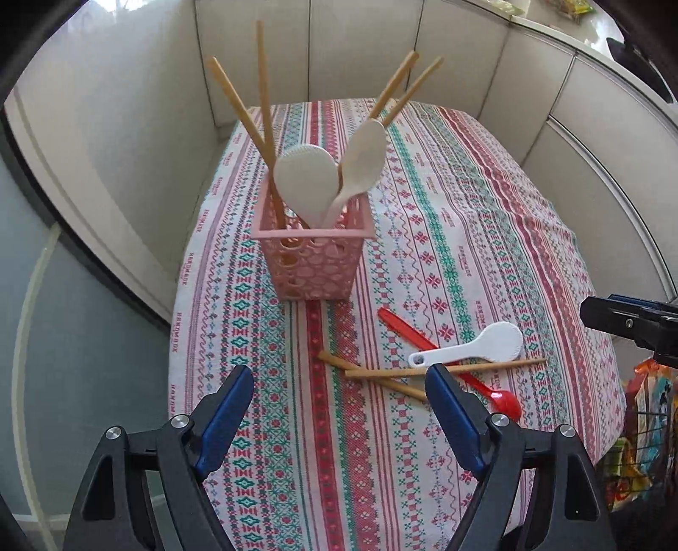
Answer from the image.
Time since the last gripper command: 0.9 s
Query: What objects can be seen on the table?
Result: A holder, spoons and chopsticks
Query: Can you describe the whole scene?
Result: A table covered with a colorful patterned cloth stands in front of pale cabinets. A pink basket holds white spoons and wooden sticks, while a white spoon, a red spoon and two more sticks lie loose on the cloth. Dark gripper fingers with blue pads reach in from the edges of the view.
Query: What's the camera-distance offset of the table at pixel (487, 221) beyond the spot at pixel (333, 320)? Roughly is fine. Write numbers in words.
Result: Eight centimetres.
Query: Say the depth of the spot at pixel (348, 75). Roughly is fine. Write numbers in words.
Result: Seventy-five centimetres.
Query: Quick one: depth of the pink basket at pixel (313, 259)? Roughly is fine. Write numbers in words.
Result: Eighteen centimetres.
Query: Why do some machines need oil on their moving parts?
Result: Oil reduces friction and wear between the parts as they move.
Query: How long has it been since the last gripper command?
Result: 0.9 s
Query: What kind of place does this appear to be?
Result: A kitchen
